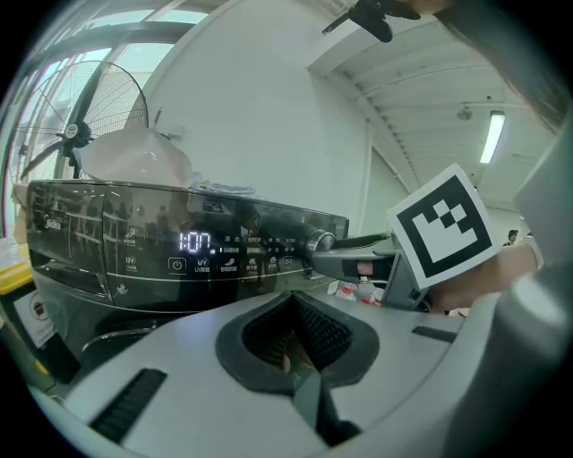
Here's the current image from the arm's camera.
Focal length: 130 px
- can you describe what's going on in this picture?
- a gripper is up close to the front of a shiny appliance with a control panel and a round knob. behind it there's a pale room with tall windows on the left and a ceiling light on the right, and part of someone's arm is in view.
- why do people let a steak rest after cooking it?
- resting helps the meat hold on to its juices when you cut it.
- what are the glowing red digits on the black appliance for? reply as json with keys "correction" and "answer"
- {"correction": "the glowing digits are white, not red", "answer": "they look like a time readout, but what it's for isn't clear from the photo"}
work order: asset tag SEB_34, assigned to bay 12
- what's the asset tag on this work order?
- SEB_34
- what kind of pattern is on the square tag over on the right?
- blocky black and white marker pattern
- What depth would a depth sensor at the camera report for the spot at (327, 233)? Reply in plain English.
- About 20.7 cm from the camera.
